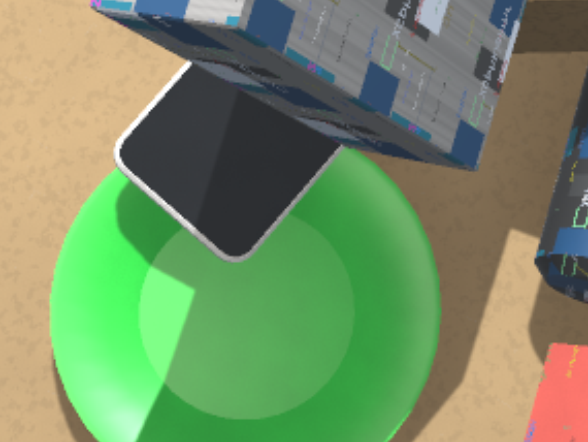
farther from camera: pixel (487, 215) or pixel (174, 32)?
Pixel (487, 215)
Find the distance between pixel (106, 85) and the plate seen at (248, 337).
12.9cm
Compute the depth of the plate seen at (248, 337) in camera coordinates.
62.8cm
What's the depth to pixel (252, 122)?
62.0cm
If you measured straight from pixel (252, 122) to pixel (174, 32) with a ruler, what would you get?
16.5cm
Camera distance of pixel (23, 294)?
64.3cm
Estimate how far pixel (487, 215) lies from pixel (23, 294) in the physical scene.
19.8cm
